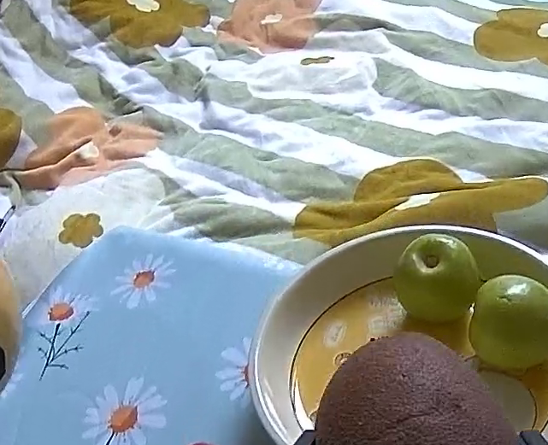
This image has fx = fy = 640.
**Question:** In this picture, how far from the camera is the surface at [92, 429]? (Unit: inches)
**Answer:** 15.5 in

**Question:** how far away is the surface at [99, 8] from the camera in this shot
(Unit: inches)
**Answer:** 50.3 in

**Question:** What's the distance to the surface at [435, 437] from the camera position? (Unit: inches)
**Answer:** 4.3 in

